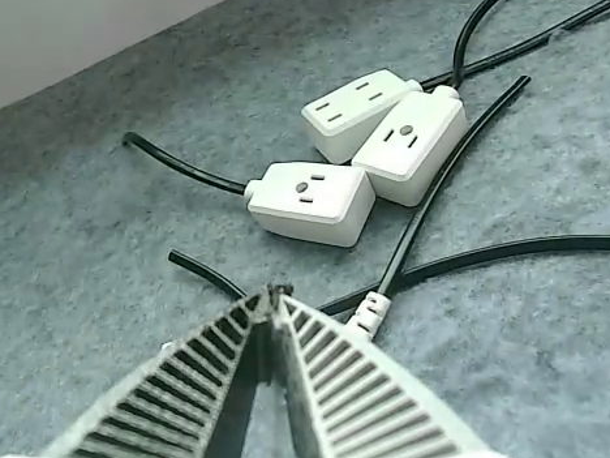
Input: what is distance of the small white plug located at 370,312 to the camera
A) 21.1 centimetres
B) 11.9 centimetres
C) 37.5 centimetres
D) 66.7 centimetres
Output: A
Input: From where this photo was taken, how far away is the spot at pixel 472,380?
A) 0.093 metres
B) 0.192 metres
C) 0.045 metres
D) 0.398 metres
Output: B
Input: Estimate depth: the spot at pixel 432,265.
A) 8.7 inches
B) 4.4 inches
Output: A
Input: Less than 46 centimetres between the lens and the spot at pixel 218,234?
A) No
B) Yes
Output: B
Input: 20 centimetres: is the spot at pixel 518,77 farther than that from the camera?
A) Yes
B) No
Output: A
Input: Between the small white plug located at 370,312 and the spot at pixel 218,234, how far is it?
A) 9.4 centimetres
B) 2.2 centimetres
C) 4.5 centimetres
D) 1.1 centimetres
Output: A
